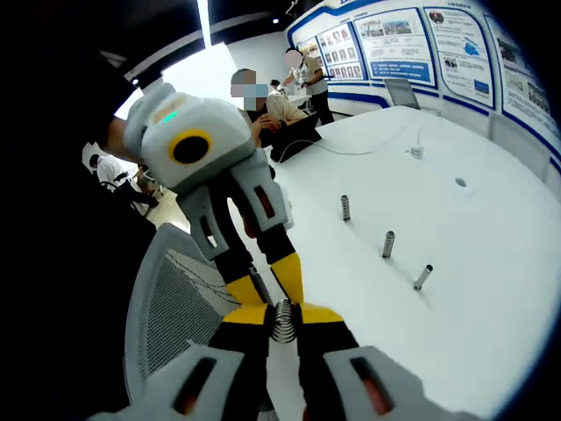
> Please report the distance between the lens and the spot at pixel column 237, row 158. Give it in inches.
5.0 inches.
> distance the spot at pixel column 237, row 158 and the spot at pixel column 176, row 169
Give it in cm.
4.5 centimeters.
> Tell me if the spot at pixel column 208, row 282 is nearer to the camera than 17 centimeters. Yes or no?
No.
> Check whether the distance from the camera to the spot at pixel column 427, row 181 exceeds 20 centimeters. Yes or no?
Yes.
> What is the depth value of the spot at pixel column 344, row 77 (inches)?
95.2 inches.
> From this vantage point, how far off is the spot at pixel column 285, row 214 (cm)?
12.8 centimeters.
